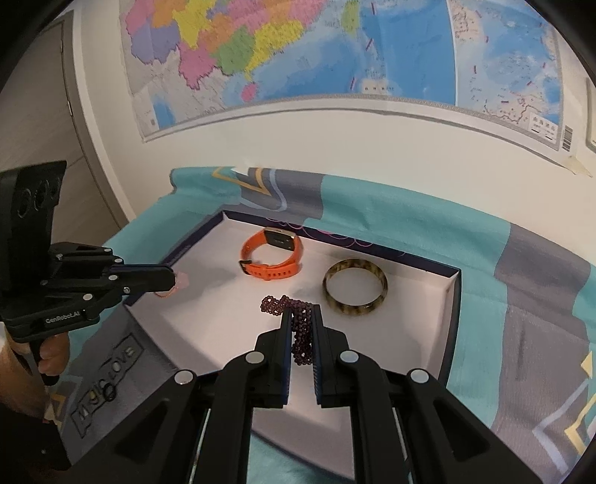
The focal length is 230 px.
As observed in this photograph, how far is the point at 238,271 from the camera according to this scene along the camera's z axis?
0.249 m

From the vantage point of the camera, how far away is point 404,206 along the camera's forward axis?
9.76 inches

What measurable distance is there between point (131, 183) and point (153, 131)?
0.556 metres

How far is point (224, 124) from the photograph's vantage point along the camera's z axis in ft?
1.111

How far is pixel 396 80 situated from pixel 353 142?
0.329 ft

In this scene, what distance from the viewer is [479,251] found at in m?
0.211

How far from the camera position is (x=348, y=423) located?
12.6cm

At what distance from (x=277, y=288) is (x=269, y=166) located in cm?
22.1

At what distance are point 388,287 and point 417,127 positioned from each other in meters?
0.176

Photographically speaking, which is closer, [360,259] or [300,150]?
[360,259]

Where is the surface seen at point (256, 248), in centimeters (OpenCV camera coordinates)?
(-5.1, -1.2, 27.2)

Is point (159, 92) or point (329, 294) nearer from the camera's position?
point (329, 294)

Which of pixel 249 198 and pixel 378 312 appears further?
pixel 249 198

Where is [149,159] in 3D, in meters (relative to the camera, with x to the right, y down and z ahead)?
(-0.496, -0.325, 0.587)

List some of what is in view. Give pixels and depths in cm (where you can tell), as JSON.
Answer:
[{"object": "pinkish bracelet", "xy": [181, 281]}, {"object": "white-lined box", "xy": [231, 328], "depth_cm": 19.8}, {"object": "purple bead bracelet", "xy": [298, 324]}]

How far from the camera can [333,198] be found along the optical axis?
0.972 feet

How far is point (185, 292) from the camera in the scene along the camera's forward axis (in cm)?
23.7

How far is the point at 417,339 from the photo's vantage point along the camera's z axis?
6.39 inches
